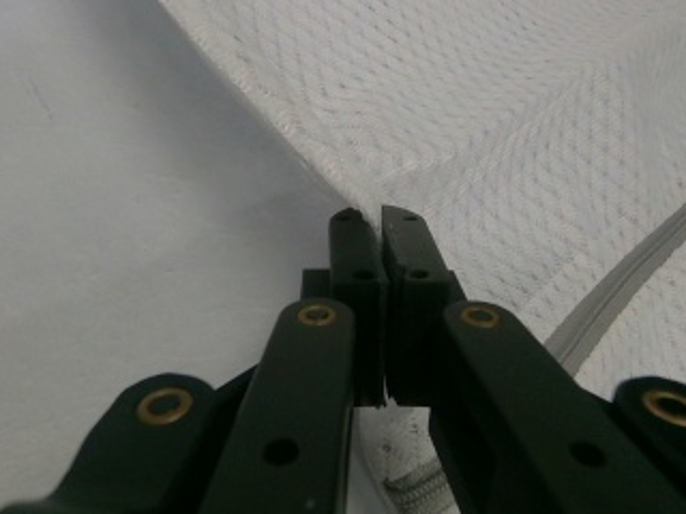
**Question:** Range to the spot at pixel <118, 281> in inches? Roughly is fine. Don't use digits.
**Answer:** five inches

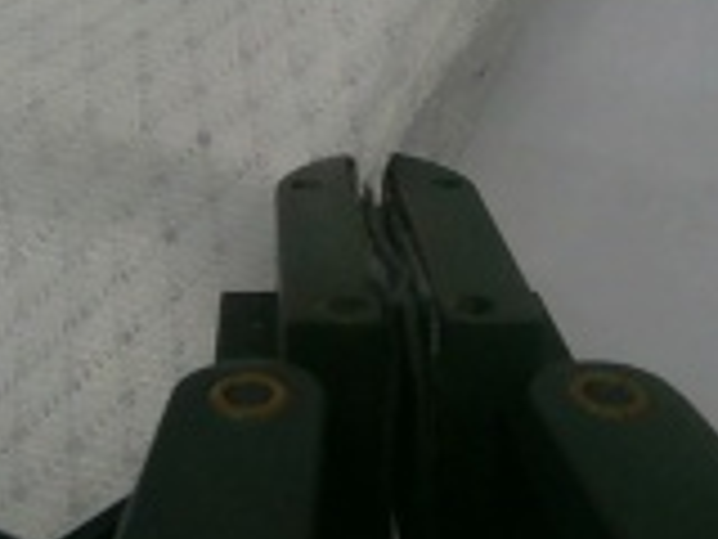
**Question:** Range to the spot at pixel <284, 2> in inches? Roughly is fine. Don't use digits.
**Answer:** six inches

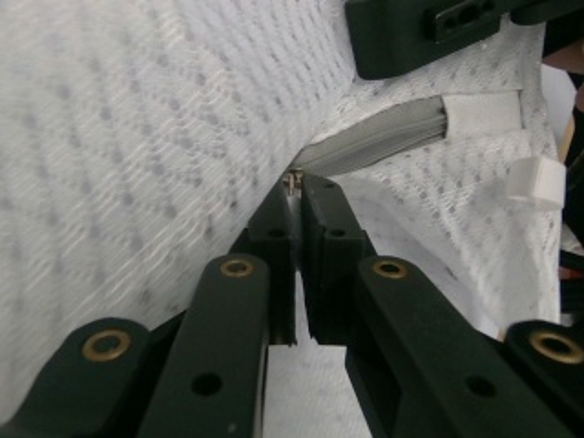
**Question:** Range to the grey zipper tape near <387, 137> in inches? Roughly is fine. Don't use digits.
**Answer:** six inches

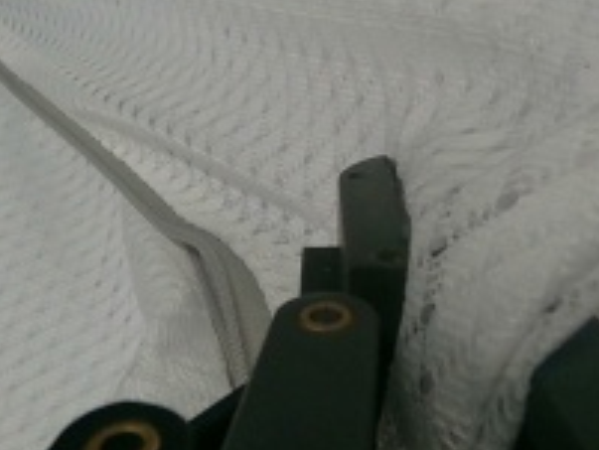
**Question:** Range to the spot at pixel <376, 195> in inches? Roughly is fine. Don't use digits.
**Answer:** four inches

